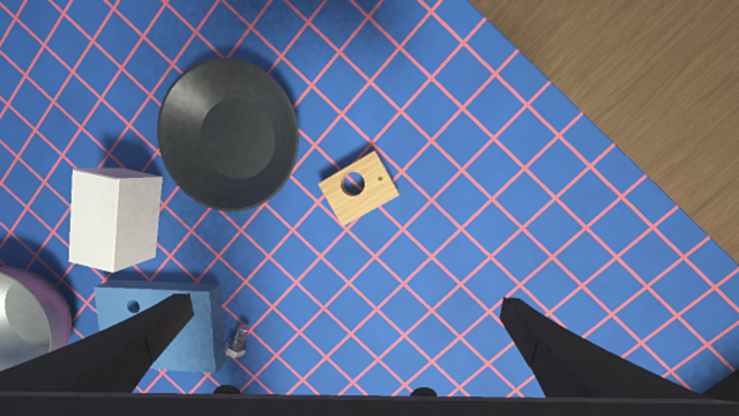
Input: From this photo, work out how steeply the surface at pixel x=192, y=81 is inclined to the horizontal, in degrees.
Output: 36°
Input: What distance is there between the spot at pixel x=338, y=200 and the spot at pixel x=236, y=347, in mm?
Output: 204 mm
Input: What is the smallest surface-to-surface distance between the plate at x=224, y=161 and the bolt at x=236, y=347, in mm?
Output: 131 mm
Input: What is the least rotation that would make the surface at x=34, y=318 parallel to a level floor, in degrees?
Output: 0°
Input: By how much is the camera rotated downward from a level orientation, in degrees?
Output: 80°
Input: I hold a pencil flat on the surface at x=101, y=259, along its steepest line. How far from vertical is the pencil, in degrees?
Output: 90°
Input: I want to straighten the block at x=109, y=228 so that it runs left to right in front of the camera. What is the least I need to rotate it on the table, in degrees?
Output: 79°
